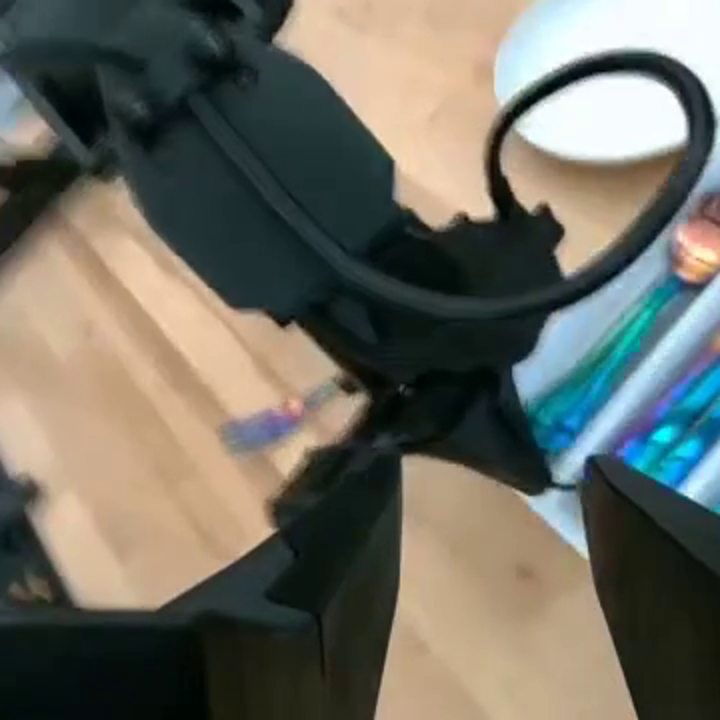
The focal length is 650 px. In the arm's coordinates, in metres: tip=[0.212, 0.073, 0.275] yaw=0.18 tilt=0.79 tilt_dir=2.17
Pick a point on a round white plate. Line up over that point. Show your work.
Round white plate: at (613, 121)
Going straight down, the gripper lands at: (650, 563)
Error right in the image ≈ 0.006 m, after correcting for the viewing angle (in raw pixels, the point is left of the landing spot)
Error up in the image ≈ 0.311 m
Image right, in the arm's axes = (cos(yaw), sin(yaw)) = (cos(0.18), sin(0.18)) = (0.984, 0.179)
Image up, in the arm's axes = (-sin(yaw), cos(yaw)) = (-0.179, 0.984)
Move = error right · image right + error up · image up = 0.006 · (0.984, 0.179) + 0.311 · (-0.179, 0.984) = (-0.050, 0.307) m
New position = tip + move = (0.212, 0.073) + (-0.050, 0.307) = (0.162, 0.380) m
Distance to move = √((-0.050)² + 0.307²) = 0.311 m
Lined up to begin with (within 0.02 m)? 0.311 ≥ 0.02, so no
